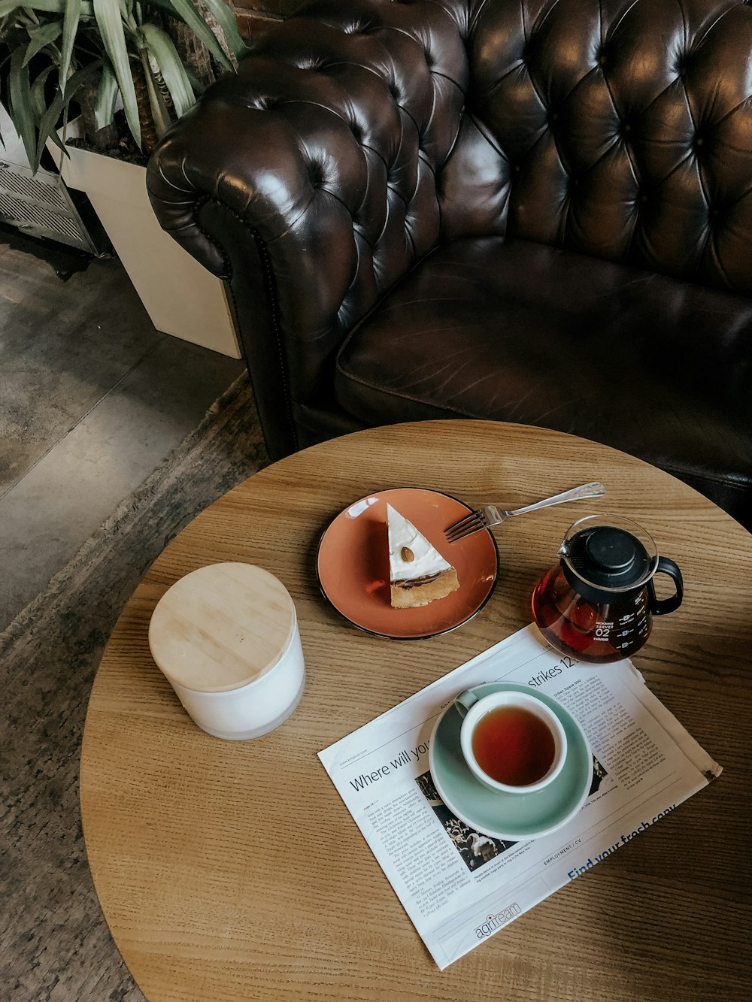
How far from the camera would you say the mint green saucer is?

82.8 cm

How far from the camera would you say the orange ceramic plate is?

100.1 cm

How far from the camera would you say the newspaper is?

81.1 cm

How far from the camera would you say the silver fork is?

102.8 cm

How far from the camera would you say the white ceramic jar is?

81.6 cm

